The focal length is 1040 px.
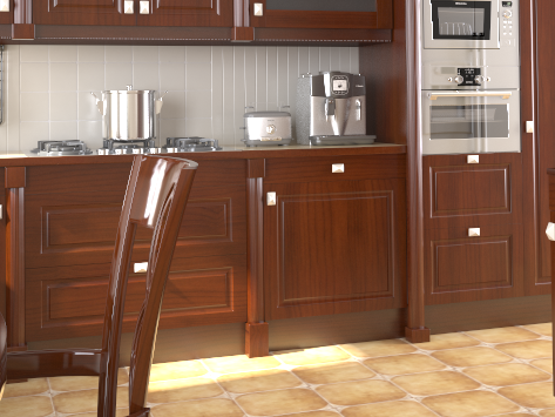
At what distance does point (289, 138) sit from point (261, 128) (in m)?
0.13

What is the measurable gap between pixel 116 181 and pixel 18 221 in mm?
378

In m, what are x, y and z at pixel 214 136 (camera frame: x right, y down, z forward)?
(-0.28, -0.32, 4.71)

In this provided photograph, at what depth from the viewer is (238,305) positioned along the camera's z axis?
4.22m

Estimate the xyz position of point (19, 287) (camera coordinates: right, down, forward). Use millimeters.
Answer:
(-931, 275, 3965)

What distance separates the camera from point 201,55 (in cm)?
466

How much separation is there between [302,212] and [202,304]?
53 cm

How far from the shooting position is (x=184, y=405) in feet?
11.8

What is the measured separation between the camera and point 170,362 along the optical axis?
4194 mm

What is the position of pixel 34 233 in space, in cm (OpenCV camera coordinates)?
(-89, 8, 398)

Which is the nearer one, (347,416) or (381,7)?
(347,416)

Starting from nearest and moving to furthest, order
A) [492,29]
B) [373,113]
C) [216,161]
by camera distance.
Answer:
[216,161], [492,29], [373,113]

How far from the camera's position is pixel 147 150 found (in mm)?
4208

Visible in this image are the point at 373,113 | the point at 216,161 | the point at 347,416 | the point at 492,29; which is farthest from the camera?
the point at 373,113

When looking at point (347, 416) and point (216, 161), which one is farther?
point (216, 161)

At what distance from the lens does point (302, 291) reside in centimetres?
429

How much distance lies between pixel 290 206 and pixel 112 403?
2872mm

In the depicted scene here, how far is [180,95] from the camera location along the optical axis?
4.66 m

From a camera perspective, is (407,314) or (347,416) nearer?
(347,416)

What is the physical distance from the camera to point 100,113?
4.27 metres

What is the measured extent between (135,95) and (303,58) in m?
0.92

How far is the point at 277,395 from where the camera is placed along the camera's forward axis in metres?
3.68

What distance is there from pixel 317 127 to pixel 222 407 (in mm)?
1377
